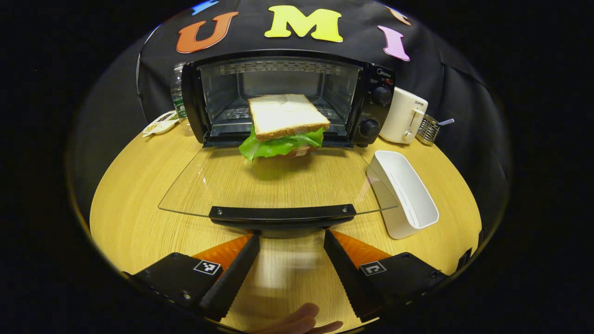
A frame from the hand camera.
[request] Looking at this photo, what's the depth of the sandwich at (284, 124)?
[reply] around 0.168 metres
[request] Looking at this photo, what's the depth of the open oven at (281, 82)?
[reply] around 0.326 metres
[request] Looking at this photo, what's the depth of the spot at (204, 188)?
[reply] around 0.180 metres
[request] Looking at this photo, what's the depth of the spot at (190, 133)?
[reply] around 0.271 metres
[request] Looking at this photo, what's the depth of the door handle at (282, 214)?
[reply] around 0.119 metres
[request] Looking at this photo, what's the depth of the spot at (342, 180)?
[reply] around 0.208 metres
